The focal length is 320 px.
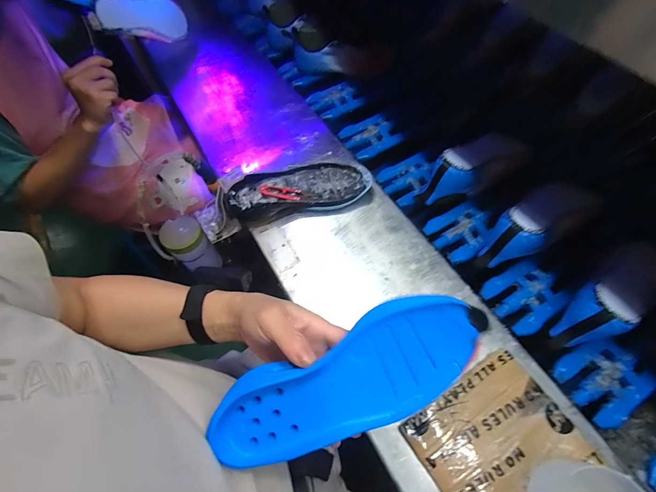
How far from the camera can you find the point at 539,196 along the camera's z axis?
51.0 cm

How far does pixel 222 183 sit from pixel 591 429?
0.654 meters

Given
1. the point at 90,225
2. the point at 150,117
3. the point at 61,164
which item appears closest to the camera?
the point at 61,164

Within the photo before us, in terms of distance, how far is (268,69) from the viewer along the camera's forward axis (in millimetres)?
809

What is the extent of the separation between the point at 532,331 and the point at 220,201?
571mm

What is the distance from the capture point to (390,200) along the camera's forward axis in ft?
1.826

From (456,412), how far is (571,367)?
20.1 cm

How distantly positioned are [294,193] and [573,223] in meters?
0.463

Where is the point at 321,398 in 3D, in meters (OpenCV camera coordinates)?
(-0.006, 0.140, 0.290)

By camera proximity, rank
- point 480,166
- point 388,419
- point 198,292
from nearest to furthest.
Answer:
point 388,419 < point 198,292 < point 480,166

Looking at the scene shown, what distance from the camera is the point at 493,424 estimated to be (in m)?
0.382

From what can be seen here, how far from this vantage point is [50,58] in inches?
27.11

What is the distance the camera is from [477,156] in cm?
54.6

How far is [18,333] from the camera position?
20.6 cm

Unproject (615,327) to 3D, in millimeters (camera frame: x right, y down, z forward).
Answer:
(359, 102, 394)

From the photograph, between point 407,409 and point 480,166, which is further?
point 480,166

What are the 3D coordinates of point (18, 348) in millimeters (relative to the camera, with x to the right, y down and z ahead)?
(-193, 64, 197)

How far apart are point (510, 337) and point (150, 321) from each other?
46.9 centimetres

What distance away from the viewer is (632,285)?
427 millimetres

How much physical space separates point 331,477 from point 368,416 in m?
0.298

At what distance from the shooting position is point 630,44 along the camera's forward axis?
0.539m

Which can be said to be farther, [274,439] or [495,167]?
[495,167]

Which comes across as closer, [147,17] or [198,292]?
[198,292]
